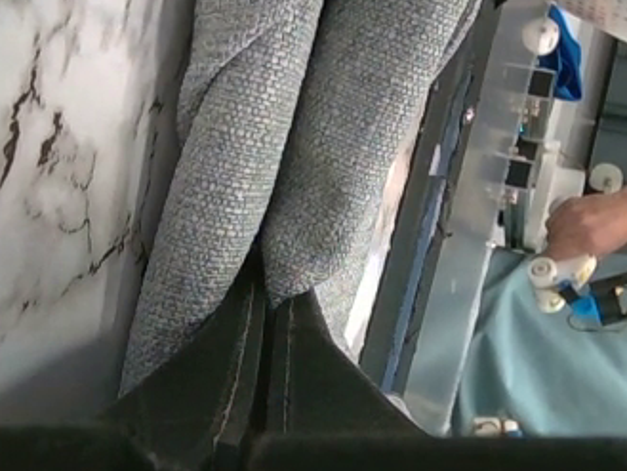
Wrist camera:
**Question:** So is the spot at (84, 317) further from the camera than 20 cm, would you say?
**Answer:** No.

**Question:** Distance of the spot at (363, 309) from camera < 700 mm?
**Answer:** Yes.

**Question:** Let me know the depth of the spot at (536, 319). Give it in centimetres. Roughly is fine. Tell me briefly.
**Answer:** The distance from the camera to the spot at (536, 319) is 111 cm.

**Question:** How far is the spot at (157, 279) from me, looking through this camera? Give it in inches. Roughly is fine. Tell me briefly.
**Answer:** Relative to the camera, the spot at (157, 279) sits at a depth of 4 in.

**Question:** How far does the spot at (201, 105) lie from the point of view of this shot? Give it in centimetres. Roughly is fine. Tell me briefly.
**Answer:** The distance between the lens and the spot at (201, 105) is 11 cm.

